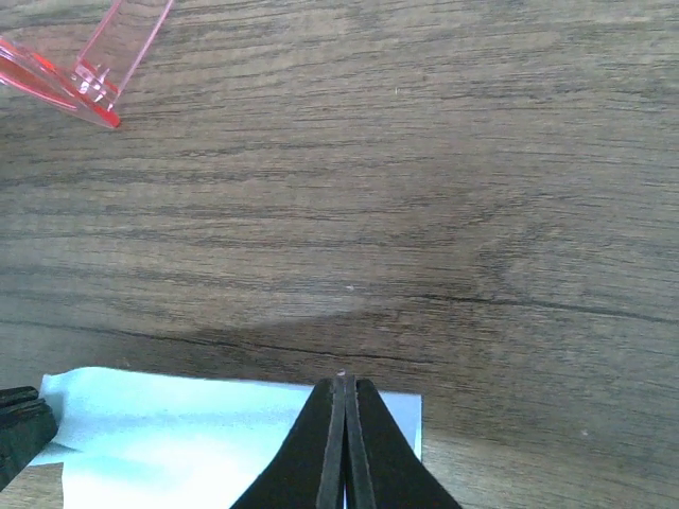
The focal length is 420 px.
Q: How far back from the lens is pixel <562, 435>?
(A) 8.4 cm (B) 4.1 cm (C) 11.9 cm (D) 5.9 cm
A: C
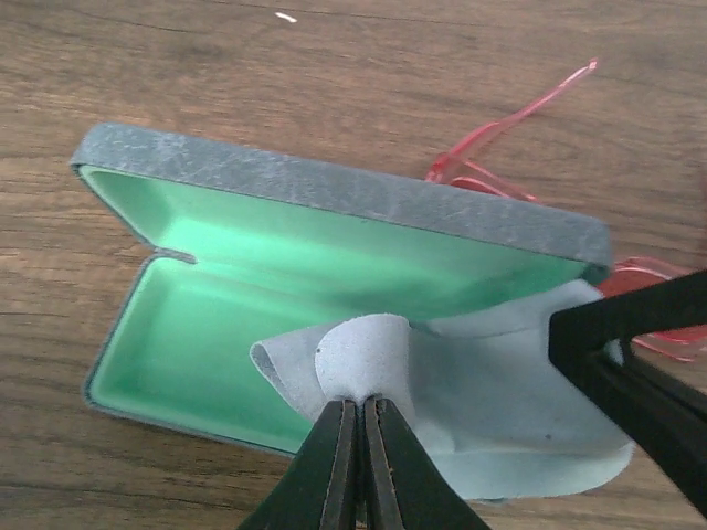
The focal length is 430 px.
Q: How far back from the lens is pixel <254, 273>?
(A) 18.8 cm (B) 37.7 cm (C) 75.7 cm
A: A
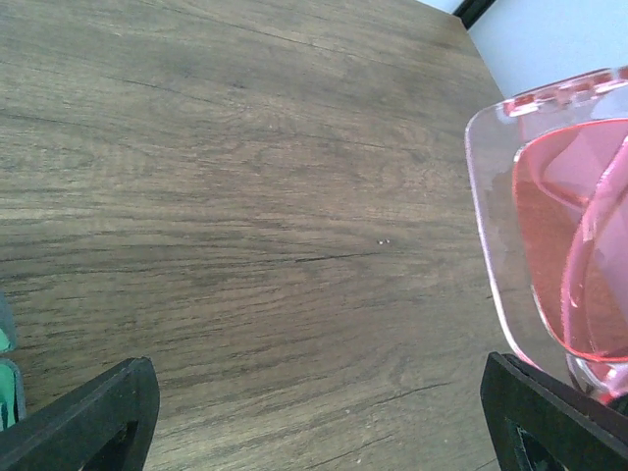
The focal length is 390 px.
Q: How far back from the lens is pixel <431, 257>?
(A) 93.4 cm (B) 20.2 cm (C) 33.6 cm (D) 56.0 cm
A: C
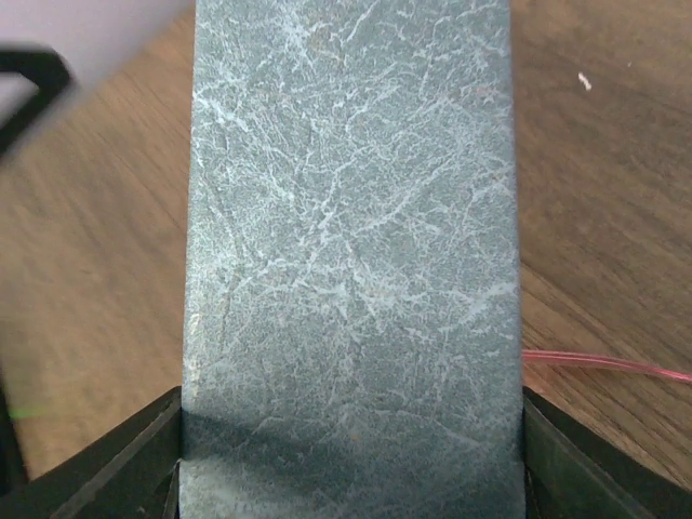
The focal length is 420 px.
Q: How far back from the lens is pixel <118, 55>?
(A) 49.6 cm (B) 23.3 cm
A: A
